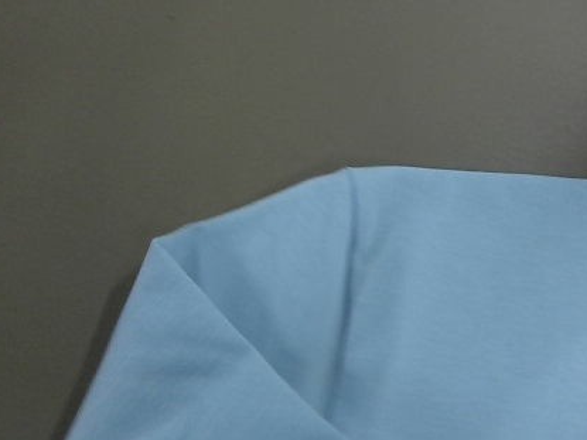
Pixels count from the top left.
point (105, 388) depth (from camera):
19 cm
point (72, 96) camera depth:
25 cm
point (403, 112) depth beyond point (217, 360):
7 cm
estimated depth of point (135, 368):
20 cm
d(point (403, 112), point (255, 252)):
9 cm
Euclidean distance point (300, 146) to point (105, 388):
11 cm
